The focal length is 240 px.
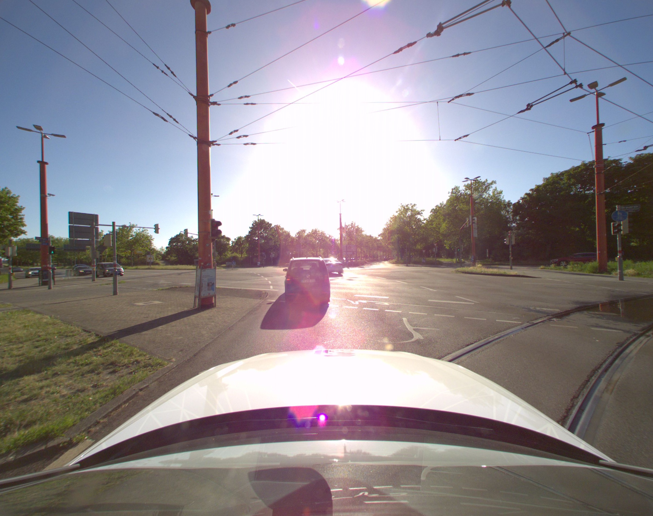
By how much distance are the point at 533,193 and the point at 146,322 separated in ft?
150

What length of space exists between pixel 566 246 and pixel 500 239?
64.4 ft

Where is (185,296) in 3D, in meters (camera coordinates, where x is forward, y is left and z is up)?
(10.54, 6.30, -1.69)

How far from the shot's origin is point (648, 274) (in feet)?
45.9

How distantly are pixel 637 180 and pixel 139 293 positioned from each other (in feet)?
158

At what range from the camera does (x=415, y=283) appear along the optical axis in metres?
13.4

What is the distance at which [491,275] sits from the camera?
644 inches

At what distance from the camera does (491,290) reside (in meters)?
10.4

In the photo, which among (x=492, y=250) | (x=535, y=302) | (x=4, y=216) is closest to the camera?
(x=535, y=302)

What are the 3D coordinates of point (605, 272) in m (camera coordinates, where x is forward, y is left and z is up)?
(16.48, -18.47, -1.05)

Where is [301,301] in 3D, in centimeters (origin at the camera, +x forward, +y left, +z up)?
(886, 108, -161)

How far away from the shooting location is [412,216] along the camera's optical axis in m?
55.0

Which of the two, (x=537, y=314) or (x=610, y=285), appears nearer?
(x=537, y=314)

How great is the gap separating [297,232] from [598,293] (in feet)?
244

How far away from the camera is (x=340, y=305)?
795cm

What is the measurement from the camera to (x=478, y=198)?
165 feet

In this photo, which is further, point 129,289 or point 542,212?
point 542,212

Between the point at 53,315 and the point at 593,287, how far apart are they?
19.0 meters

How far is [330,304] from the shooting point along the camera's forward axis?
8.28m

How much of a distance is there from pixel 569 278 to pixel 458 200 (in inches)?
1757

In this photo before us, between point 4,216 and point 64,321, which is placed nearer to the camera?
point 64,321

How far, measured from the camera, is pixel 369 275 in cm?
1956

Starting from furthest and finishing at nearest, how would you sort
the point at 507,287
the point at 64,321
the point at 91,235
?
the point at 91,235 → the point at 507,287 → the point at 64,321
